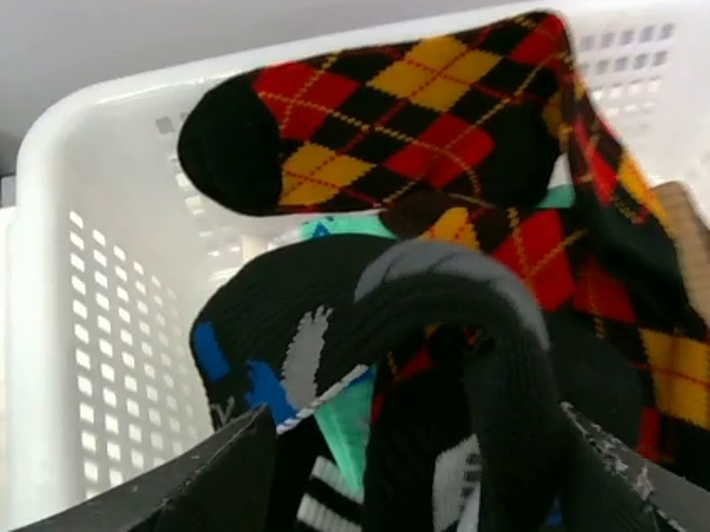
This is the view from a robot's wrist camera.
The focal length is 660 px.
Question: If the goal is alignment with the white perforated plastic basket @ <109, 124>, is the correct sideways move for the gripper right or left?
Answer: Left

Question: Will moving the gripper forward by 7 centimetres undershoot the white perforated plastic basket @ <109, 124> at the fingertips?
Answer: Yes

